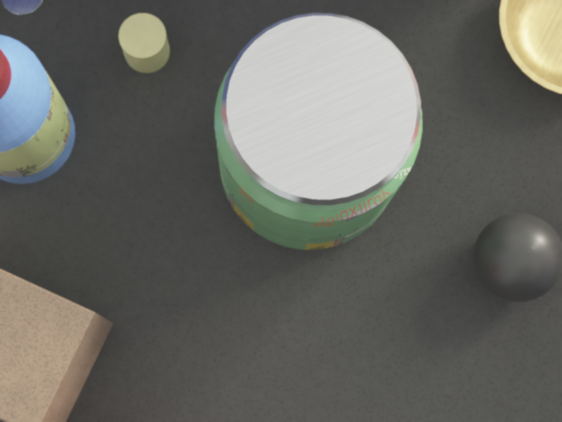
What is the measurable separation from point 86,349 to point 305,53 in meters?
0.17

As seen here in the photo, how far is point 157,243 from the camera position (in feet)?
1.64

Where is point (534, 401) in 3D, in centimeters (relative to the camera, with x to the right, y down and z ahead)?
(12.4, 9.3, 49.0)

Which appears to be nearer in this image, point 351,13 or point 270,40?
point 270,40

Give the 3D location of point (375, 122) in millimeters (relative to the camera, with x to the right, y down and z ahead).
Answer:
(39, -36, 409)

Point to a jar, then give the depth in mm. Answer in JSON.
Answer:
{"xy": [316, 129], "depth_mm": 407}

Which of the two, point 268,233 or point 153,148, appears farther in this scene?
point 153,148

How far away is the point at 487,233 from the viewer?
1.556ft

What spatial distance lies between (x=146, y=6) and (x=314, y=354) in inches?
7.86

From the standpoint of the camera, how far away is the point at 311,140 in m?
0.41

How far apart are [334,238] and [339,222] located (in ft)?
0.14

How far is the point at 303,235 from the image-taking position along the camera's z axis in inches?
17.95

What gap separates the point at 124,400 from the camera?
484 millimetres

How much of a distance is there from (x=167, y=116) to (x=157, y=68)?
1.00 inches

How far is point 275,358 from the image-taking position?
1.609ft

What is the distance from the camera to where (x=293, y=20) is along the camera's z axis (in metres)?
0.42

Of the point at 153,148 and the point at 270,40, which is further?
the point at 153,148

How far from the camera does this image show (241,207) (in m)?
0.47
